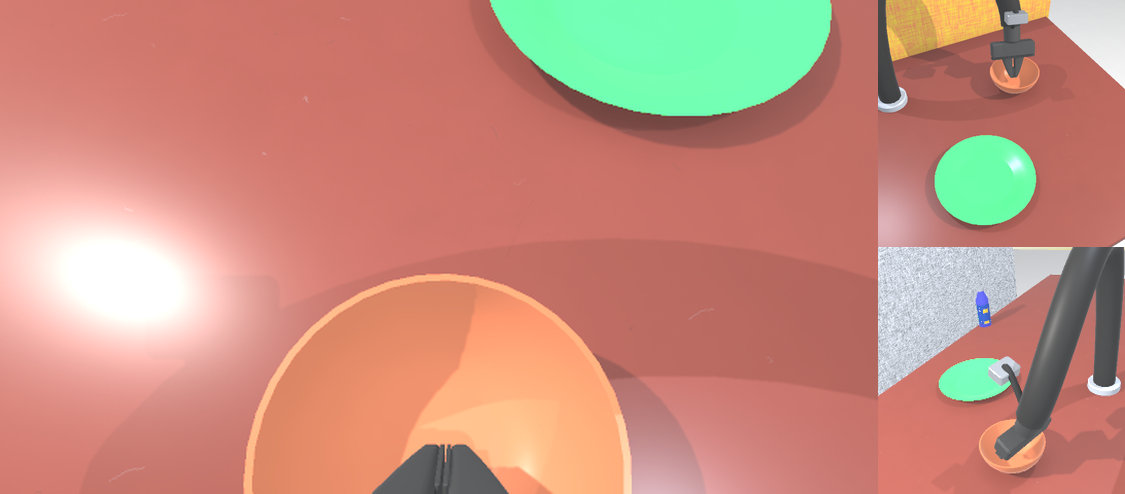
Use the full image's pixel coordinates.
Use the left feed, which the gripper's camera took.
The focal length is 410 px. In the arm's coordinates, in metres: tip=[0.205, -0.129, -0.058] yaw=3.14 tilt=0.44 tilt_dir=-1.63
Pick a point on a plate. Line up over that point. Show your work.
Plate: pixel (665, 23)
Going straight down, the gripper lands at: (447, 454)
Gap right in the image: about 0.152 m
Gap up in the image: about 0.289 m
Image right, in the arm's axes = (cos(yaw), sin(yaw)) = (cos(3.14), sin(3.14)) = (-1.000, 0.002)
Image up, in the arm's axes = (-sin(yaw), cos(yaw)) = (-0.002, -1.000)
Move = gap right * image right + gap up * image up = 0.152 * (-1.000, 0.002) + 0.289 * (-0.002, -1.000) = (-0.153, -0.289) m
Goal = tip + move = (0.205, -0.129) + (-0.153, -0.289) = (0.052, -0.418) m
Distance to move = sqrt((-0.153)^2 + (-0.289)^2) = 0.327 m
Lined up before the move (within 0.02 m)? 0.327 >= 0.02, so no
